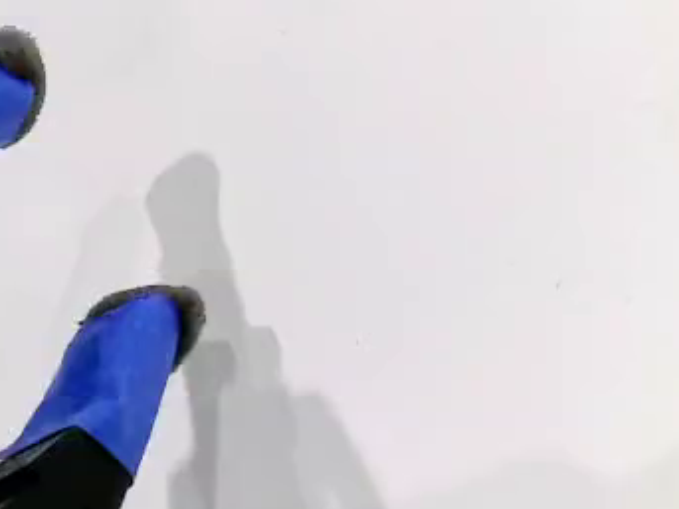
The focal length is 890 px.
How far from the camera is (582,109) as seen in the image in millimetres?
128

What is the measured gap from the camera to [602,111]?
0.415 ft

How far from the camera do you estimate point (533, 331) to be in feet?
0.43

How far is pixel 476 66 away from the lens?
13.5 cm

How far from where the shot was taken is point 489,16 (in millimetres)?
134

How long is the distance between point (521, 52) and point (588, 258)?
0.03 meters

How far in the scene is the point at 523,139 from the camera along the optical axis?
0.432 feet

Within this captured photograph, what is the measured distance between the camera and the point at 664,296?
124 mm

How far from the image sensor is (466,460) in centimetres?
13.7

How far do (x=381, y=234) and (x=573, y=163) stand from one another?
1.20 inches

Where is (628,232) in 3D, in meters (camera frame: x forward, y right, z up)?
(0.125, 0.038, 0.003)

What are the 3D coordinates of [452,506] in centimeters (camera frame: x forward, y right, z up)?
(13.8, 1.6, -3.7)

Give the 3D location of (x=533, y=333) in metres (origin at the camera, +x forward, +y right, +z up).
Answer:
(0.132, 0.027, -0.011)

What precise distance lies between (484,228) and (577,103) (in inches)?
0.85

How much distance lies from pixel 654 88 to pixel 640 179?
0.01 m

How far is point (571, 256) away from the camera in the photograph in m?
0.13
